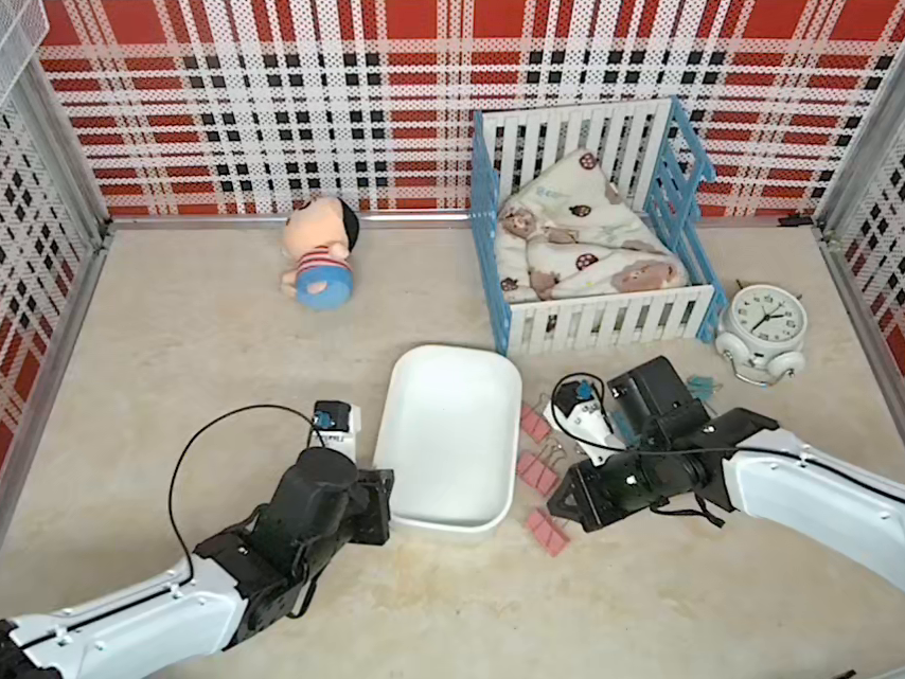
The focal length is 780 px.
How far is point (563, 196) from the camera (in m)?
1.152
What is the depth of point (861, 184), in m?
1.183
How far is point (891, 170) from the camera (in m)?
1.130
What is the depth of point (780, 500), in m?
0.586
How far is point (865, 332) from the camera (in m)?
1.148
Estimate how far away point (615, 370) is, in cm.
106.5
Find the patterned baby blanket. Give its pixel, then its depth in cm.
(567, 233), 119.2 cm
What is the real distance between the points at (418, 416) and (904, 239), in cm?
73.3
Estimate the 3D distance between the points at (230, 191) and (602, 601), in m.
0.827
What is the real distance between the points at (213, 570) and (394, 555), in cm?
31.8
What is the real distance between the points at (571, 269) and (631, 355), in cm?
14.4
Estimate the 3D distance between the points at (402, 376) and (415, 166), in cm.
39.9
